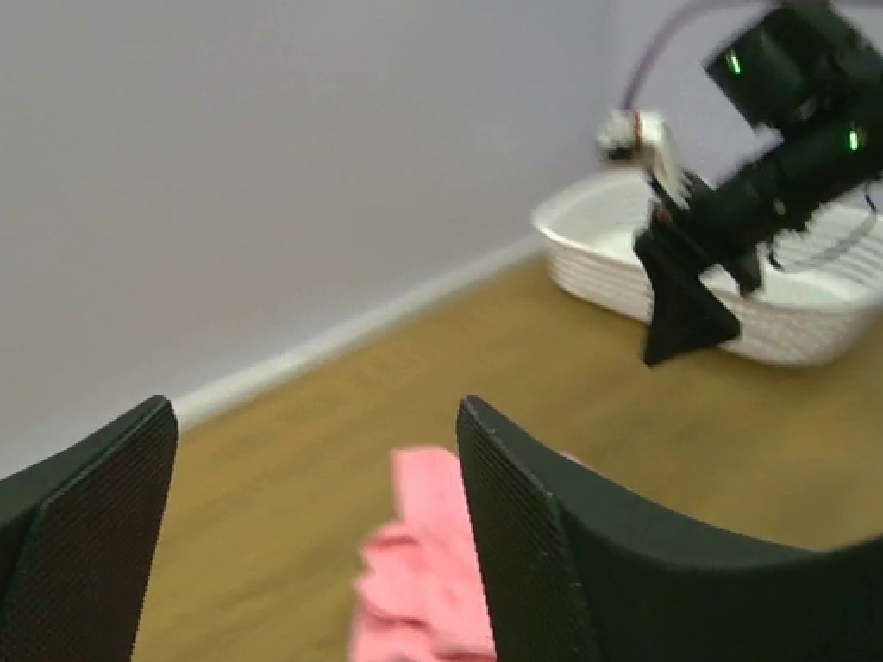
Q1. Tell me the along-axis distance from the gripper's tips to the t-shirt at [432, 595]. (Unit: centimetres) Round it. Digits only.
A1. 8

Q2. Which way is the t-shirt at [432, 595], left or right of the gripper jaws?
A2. right

